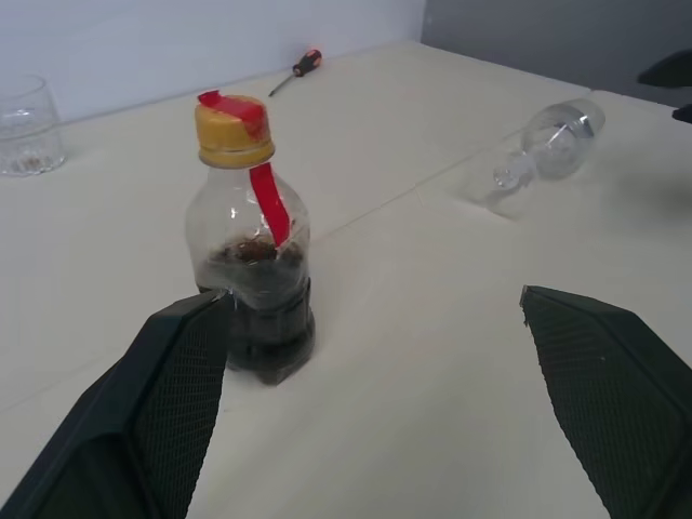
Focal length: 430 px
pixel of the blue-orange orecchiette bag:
not visible
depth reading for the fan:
not in this picture
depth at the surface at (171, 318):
3.0 inches
